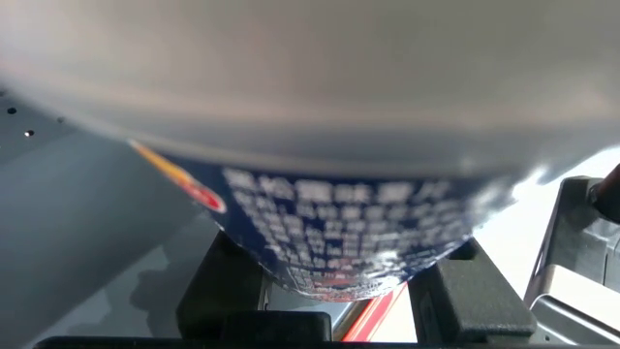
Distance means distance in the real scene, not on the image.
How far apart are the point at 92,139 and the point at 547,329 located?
0.53 meters

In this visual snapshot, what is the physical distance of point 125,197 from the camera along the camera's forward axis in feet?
0.81

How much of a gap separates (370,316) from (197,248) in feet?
0.44

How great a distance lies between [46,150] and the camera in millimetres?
258

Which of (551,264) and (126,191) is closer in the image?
(126,191)

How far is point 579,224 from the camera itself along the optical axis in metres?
0.44

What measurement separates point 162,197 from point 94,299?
0.275ft

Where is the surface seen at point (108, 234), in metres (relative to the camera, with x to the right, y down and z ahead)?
(-0.145, 0.040, 0.226)

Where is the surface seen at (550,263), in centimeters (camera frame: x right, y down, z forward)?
(31.2, 10.9, 40.5)

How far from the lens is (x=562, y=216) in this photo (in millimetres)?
454

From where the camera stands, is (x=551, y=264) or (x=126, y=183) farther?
(x=551, y=264)

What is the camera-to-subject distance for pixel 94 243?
0.720 feet

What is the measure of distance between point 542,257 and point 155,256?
475 millimetres

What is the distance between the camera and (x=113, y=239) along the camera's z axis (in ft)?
0.73

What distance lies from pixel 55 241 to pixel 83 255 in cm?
2.3

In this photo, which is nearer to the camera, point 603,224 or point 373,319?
point 373,319

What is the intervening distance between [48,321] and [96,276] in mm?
32

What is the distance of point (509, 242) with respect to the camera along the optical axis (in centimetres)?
45.5

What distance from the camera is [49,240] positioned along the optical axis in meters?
0.21

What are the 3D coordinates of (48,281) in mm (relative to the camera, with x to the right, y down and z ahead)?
(-166, 66, 200)

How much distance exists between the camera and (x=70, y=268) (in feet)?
0.68
